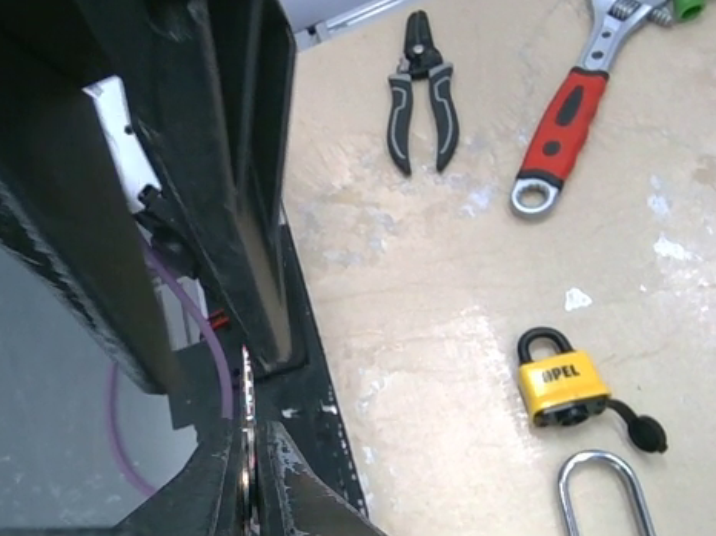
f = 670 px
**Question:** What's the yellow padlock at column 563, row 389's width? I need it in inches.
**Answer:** About 1.8 inches.

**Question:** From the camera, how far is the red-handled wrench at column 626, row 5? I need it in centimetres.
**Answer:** About 52.5 centimetres.

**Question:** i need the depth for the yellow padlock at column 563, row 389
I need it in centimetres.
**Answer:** About 40.9 centimetres.

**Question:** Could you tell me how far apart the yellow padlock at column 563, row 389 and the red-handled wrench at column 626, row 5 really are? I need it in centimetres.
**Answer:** About 33.2 centimetres.

